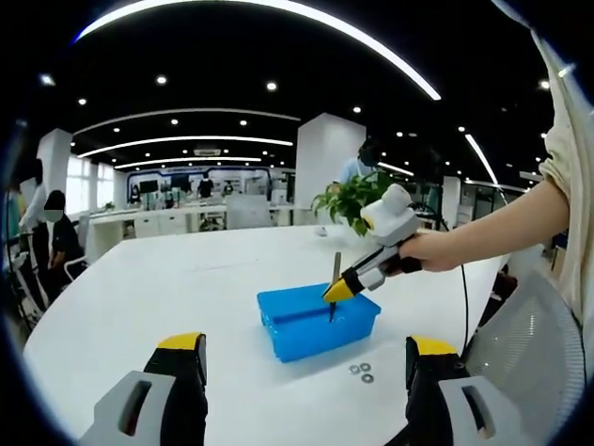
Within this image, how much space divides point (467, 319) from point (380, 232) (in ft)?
0.948

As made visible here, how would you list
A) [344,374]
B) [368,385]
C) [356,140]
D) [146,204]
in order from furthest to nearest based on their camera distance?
[146,204], [356,140], [344,374], [368,385]

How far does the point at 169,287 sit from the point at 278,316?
293 millimetres

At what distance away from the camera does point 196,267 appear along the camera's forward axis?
532 millimetres

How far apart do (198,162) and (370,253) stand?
5486 mm

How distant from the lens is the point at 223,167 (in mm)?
4920

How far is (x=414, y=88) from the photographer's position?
2.048 meters

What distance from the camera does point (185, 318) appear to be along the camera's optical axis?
28.8cm

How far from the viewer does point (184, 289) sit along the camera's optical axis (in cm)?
39.5

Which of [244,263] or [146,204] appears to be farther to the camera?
[146,204]

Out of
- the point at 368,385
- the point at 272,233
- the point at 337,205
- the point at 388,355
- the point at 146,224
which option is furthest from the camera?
the point at 146,224

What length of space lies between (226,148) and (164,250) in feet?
16.018

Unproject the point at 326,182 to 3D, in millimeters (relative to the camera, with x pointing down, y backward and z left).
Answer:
(-678, -3197, -482)

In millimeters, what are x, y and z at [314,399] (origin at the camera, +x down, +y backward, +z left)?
(194, -154, -16)

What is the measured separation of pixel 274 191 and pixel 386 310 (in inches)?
136.56

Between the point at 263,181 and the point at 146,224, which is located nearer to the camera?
the point at 146,224

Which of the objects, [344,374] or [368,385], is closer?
[368,385]

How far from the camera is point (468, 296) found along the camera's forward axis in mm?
343

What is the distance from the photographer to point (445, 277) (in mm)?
478

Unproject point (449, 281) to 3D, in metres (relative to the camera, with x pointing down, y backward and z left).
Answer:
(0.166, -0.446, -0.459)

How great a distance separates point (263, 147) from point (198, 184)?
200.2 centimetres

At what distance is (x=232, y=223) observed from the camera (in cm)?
170.9

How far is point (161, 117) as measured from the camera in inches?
113.64
